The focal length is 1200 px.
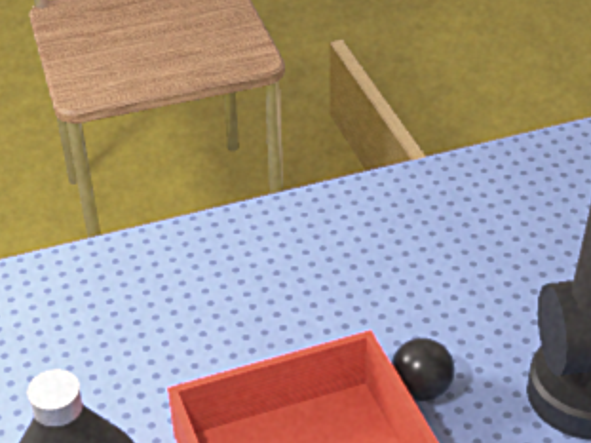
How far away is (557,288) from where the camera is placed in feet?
3.294

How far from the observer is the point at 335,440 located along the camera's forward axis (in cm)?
104.8

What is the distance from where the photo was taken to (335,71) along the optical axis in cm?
278.6

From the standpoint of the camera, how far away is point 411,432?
3.291ft

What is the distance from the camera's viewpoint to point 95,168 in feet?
9.120

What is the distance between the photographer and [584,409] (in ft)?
3.376

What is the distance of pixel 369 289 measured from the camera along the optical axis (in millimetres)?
1195
